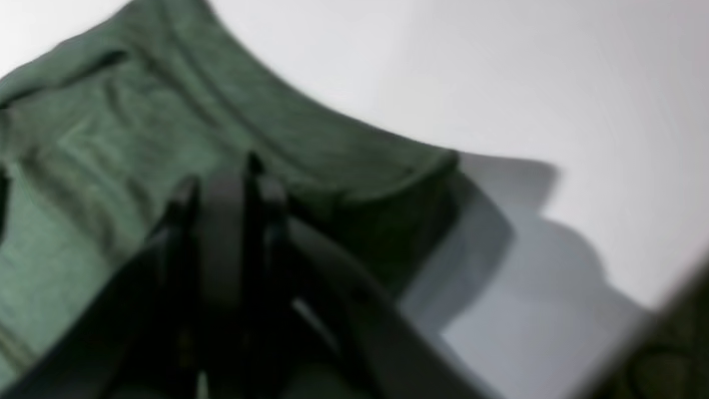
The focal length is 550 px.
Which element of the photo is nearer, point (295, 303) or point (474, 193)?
point (295, 303)

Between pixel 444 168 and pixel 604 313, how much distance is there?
0.043 meters

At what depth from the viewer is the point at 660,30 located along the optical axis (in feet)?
0.337

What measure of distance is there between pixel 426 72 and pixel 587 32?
35 mm

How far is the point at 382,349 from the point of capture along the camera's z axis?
2.81 inches

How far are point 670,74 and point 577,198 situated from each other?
0.024m

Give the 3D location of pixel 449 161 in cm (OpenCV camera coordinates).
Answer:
(2.0, -0.8, 12.6)

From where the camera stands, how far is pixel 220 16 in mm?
192

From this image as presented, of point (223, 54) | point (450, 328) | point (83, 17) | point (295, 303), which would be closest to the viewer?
point (295, 303)

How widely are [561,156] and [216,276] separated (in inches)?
2.65

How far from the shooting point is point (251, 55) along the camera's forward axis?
6.89 inches

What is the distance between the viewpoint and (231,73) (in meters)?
0.177

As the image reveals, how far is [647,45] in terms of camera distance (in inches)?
4.08

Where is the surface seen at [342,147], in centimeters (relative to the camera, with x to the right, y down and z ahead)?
(-0.4, -1.3, 14.4)

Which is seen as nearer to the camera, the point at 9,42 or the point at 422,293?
the point at 422,293

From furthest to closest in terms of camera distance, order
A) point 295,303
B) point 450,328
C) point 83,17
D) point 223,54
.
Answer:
1. point 83,17
2. point 223,54
3. point 450,328
4. point 295,303

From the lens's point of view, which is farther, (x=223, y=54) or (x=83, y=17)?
(x=83, y=17)

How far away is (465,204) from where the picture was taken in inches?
4.84

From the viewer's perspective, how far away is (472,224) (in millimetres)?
121

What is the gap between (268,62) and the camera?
0.560ft

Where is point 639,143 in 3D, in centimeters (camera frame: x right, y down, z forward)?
(4.7, -0.9, 10.2)

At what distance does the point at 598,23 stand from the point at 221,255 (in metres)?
0.079
